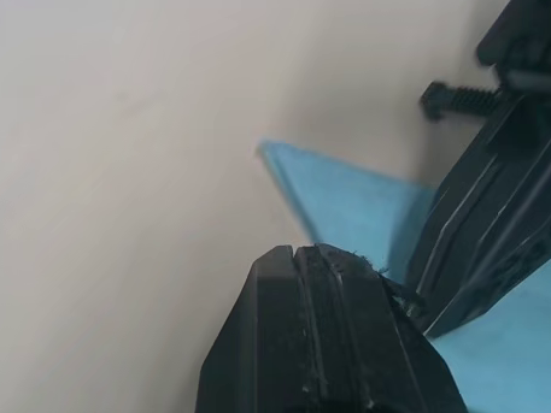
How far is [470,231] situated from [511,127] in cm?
3.1

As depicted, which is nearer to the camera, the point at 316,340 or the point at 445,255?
the point at 316,340

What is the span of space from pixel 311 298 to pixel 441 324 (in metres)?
0.06

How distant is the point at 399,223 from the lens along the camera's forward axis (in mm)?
140

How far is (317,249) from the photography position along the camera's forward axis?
82 millimetres

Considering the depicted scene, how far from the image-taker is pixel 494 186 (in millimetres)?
115

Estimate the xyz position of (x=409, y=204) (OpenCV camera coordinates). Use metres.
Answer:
(0.040, -0.001, 0.144)

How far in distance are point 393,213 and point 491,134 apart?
1.35 inches

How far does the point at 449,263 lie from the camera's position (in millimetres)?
113

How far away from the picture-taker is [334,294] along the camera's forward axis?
6.8cm

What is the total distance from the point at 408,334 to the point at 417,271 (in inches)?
2.14

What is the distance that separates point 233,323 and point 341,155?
0.10 m

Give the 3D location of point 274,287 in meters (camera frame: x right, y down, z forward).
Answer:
(0.000, 0.012, 0.070)

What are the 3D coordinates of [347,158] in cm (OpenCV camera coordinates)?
(2.3, -1.6, 15.6)

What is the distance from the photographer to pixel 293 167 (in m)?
0.15

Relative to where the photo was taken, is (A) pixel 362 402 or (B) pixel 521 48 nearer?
(A) pixel 362 402

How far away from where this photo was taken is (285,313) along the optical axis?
0.212ft

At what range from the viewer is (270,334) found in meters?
0.06

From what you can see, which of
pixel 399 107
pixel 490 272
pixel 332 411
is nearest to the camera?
pixel 332 411

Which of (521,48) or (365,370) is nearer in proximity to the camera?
(365,370)

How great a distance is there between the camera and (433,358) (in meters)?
0.06

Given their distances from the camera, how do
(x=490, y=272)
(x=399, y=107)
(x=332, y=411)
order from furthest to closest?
(x=399, y=107) > (x=490, y=272) > (x=332, y=411)
